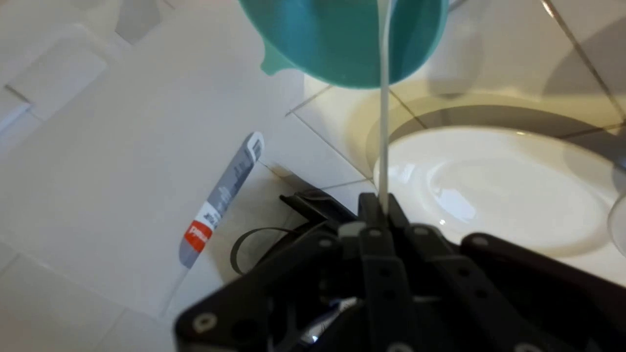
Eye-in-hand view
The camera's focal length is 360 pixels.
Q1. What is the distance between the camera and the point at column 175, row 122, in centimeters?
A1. About 22.8 centimeters from the camera.

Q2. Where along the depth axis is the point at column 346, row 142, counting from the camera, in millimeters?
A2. 356 millimeters.

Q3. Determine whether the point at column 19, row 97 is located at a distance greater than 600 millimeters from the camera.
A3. No

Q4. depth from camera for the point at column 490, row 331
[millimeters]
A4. It's 74 millimeters away.

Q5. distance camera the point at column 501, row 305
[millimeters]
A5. Estimated at 84 millimeters.

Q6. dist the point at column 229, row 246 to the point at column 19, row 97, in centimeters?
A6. About 26.7 centimeters apart.

